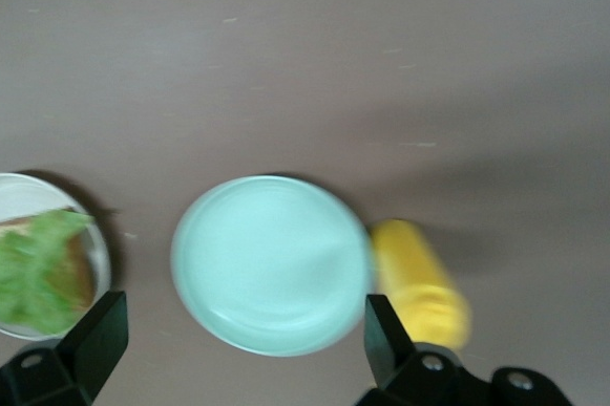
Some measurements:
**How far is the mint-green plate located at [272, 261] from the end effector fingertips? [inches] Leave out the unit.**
10.8

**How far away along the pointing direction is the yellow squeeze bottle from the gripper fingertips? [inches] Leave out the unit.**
3.9

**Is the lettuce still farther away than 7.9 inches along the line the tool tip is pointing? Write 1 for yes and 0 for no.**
1

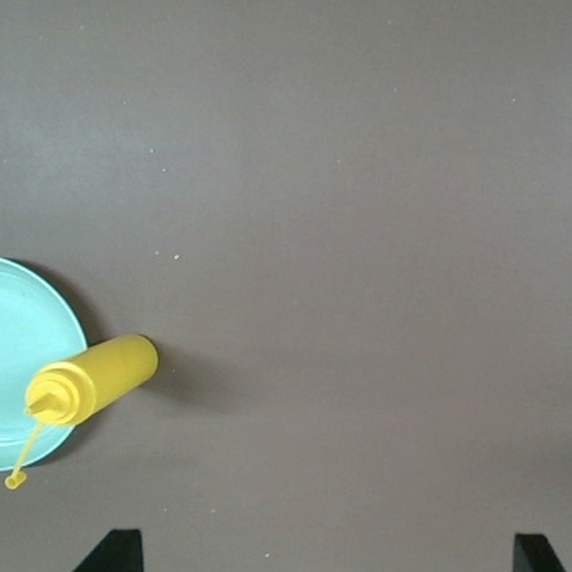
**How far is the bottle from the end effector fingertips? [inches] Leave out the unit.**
13.2

